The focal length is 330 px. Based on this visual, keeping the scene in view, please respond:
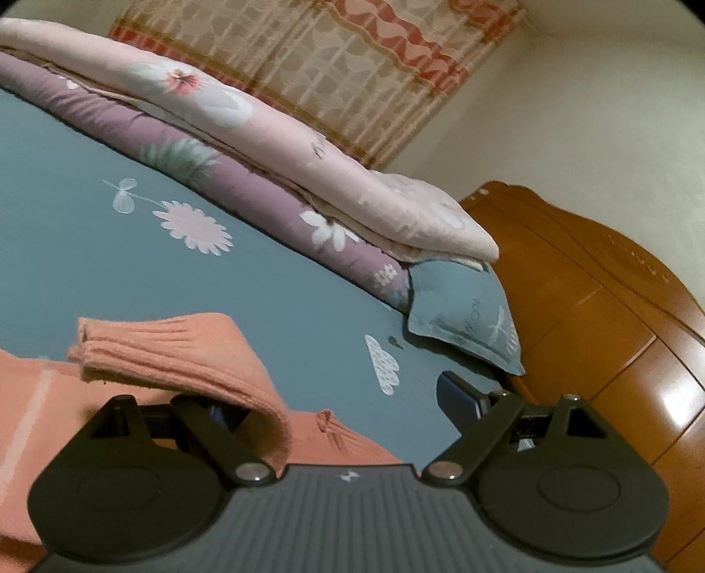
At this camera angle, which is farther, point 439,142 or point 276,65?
point 439,142

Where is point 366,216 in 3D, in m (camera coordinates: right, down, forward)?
(0.040, -0.183, 0.726)

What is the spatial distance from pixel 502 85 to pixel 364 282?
2.13m

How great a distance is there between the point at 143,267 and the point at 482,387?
0.78m

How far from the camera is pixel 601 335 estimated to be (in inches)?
28.55

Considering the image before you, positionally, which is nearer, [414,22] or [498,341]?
[498,341]

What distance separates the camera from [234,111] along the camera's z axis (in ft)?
1.79

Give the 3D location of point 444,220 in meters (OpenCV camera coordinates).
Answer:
(0.245, -0.200, 0.804)

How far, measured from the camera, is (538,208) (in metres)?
1.18

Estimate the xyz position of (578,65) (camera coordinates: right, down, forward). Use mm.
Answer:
(1415, -1436, 1252)

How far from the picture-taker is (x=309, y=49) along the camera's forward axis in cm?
162.2

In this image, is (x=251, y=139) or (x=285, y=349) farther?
(x=251, y=139)

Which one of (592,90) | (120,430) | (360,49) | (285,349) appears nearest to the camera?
(120,430)

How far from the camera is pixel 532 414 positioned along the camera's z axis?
3.45 inches

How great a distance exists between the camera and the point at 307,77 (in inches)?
68.82

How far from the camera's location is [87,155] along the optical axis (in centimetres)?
41.2

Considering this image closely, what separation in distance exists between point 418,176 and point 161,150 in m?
2.01

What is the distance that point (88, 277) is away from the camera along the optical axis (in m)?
0.28

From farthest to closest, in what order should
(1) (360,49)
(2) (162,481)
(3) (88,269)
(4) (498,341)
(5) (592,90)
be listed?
(1) (360,49) > (5) (592,90) > (4) (498,341) > (3) (88,269) > (2) (162,481)

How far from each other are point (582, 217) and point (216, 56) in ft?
7.08

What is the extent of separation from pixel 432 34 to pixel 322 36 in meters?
0.76

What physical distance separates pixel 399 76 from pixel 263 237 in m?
1.87

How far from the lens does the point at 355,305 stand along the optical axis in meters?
0.68
